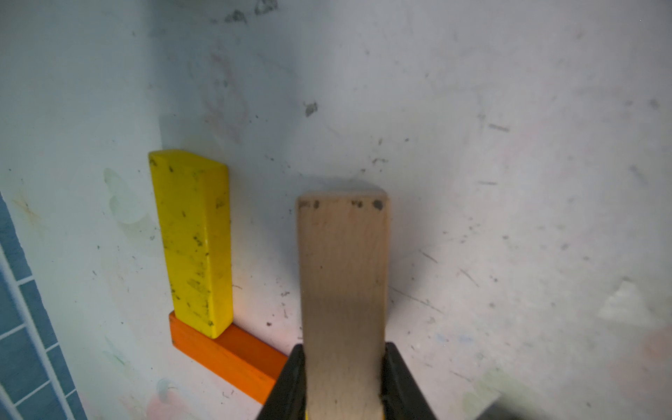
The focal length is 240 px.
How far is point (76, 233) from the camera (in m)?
0.18
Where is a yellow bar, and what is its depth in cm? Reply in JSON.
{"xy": [194, 239], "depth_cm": 10.8}
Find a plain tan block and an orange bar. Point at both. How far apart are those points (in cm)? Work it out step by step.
Plain tan block: pixel (343, 283), depth ≈ 7.8 cm
Orange bar: pixel (232, 356), depth ≈ 13.0 cm
Offset across the image ≈ 7.9 cm
Depth offset = 13.0 − 7.8 = 5.2 cm
Straight-line distance = √(offset across the image² + depth offset²) = √(7.9² + 5.2²) = 9.5 cm
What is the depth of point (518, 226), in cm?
7.3
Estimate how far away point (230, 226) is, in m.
0.12
